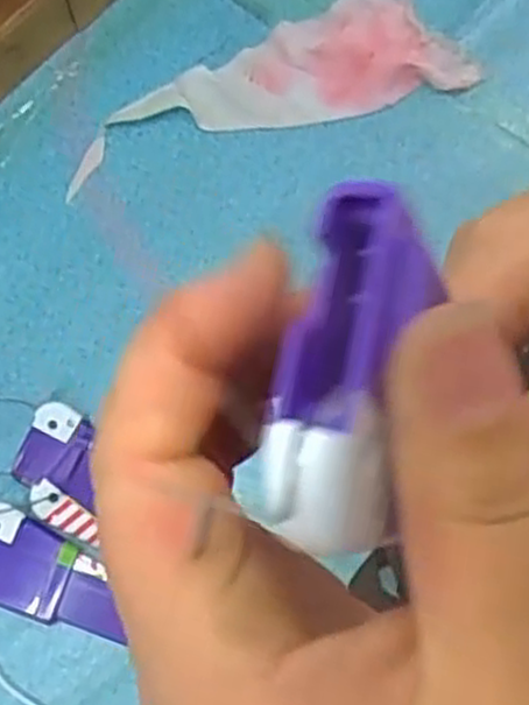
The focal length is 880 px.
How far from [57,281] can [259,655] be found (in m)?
0.482

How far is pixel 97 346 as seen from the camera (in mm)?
567

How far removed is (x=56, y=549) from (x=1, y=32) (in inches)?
13.05

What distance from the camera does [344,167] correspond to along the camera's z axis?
1.955 ft

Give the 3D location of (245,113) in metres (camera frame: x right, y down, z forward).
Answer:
(-0.014, -0.169, 0.606)

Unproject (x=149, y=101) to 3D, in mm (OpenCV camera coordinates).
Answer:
(-82, -178, 607)

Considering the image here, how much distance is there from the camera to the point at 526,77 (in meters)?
0.618

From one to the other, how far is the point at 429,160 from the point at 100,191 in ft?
0.748

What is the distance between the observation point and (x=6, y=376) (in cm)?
56.2

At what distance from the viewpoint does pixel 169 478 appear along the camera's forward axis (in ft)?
0.412

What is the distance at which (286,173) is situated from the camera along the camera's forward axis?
599 millimetres

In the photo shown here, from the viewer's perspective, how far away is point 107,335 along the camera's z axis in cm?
57.0

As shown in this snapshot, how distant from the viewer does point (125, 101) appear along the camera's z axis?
61.0cm

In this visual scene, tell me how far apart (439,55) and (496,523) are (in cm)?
55.3

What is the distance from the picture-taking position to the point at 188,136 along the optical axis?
1.981ft

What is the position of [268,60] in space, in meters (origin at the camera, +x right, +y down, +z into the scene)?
(0.003, -0.212, 0.618)
